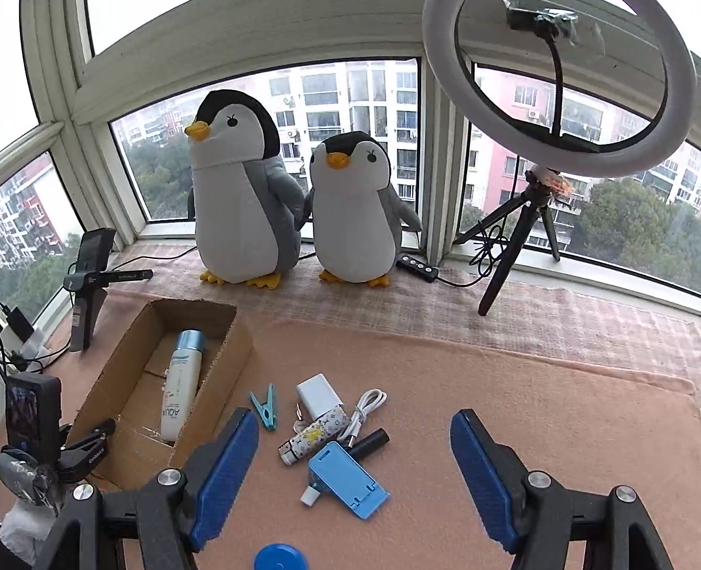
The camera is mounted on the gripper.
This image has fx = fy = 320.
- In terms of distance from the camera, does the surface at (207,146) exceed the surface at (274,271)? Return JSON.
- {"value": false}
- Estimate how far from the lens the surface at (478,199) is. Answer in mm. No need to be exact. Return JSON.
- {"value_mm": 468}
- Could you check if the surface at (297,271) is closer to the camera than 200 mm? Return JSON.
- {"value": false}
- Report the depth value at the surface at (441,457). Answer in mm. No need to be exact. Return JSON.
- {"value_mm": 284}
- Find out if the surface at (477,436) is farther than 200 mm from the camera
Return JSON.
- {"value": false}
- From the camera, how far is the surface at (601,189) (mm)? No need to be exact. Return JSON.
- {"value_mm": 389}
